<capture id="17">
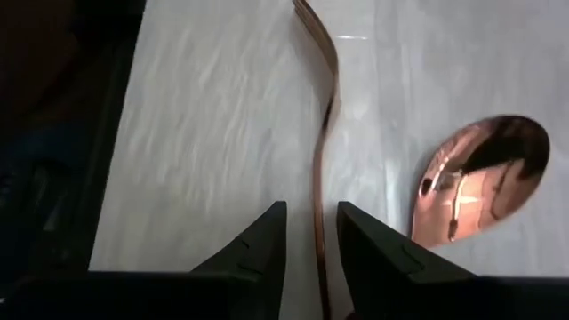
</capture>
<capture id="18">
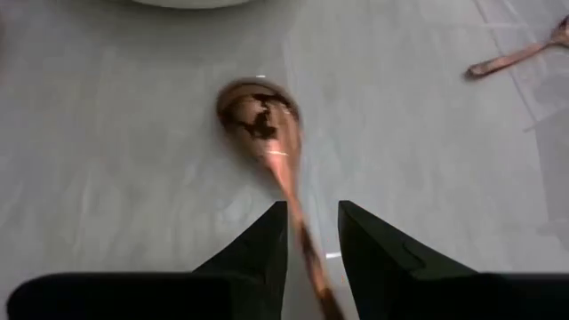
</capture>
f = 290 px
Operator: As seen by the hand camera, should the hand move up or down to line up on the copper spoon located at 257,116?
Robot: up
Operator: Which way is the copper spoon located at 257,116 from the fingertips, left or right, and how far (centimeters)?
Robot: left 2.5 cm
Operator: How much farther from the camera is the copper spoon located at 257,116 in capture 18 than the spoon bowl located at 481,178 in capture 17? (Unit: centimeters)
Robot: 4.7 cm
